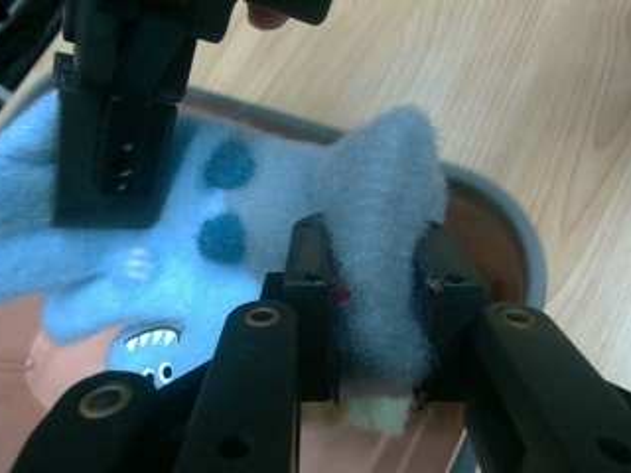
[INFO] point-to-point distance the fuzzy blue plush at (194, 227)–the surface at (294, 186): 3.8 cm
[INFO] the fuzzy blue plush at (194, 227) or the surface at (490, 365) farther away: the fuzzy blue plush at (194, 227)
[INFO] Distance (the surface at (547, 150), the surface at (490, 365)): 18.8 cm
[INFO] the surface at (87, 129) depth from viewpoint: 10.0 cm
[INFO] the surface at (547, 150) distance from lens: 21.7 cm
[INFO] depth offset the surface at (328, 64) relative to the surface at (294, 186): 18.9 cm
[INFO] lens-to-surface at (495, 375) distance: 6.4 cm
